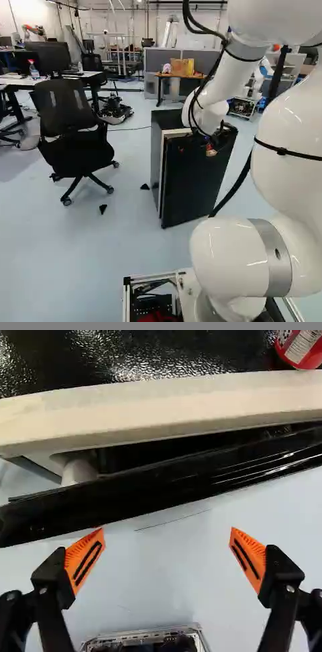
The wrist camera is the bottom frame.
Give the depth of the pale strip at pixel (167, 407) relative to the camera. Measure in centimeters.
About 15.2 centimeters
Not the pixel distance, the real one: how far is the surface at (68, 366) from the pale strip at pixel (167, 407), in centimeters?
About 10.5 centimeters
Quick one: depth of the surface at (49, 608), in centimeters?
About 9.3 centimeters
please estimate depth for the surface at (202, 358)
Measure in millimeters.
About 169 millimeters
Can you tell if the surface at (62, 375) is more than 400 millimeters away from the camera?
No
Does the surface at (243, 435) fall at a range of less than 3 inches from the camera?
No
